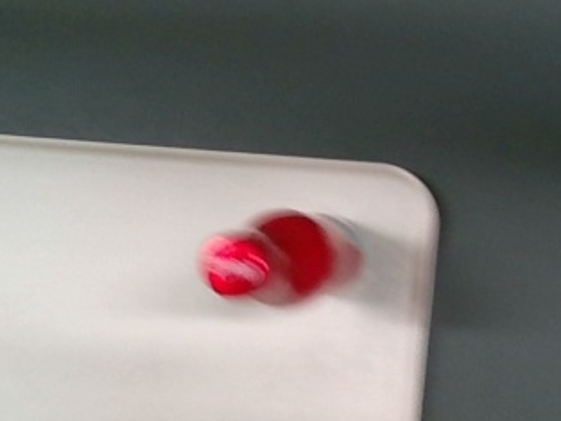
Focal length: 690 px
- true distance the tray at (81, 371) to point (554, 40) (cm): 40
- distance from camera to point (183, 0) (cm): 51
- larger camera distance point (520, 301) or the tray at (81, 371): tray at (81, 371)
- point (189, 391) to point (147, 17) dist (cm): 26
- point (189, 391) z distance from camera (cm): 49
